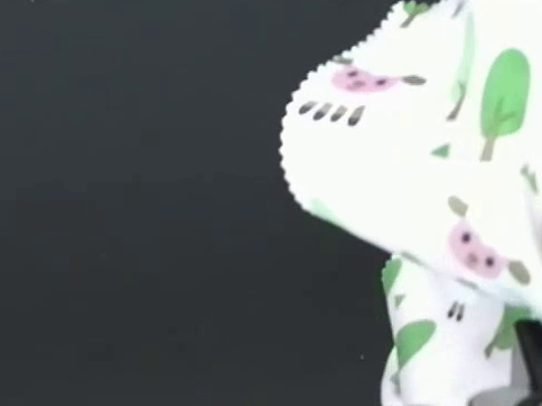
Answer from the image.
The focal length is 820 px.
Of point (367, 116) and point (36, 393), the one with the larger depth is point (36, 393).
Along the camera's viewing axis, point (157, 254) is 20.2in out.
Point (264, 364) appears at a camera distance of 20.5in.
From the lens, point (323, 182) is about 7.0in away.
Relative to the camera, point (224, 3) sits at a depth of 17.9in.
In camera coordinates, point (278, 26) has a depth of 17.8in.
